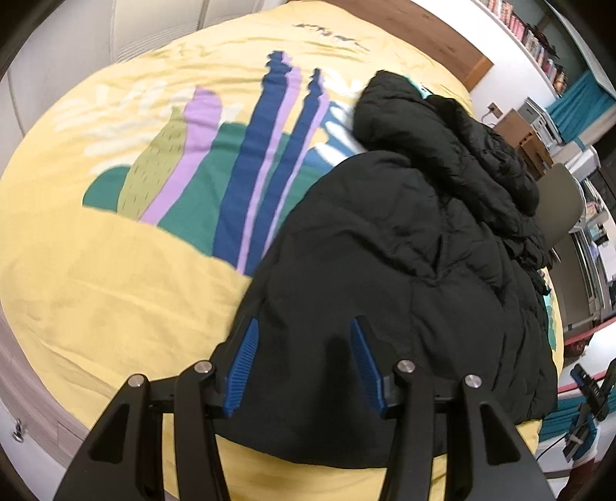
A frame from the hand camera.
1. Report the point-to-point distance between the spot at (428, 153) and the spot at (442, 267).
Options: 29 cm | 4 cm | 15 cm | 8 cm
15 cm
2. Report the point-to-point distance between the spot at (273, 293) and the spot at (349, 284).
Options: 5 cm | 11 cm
5 cm
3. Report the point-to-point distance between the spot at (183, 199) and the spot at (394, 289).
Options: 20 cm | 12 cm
20 cm
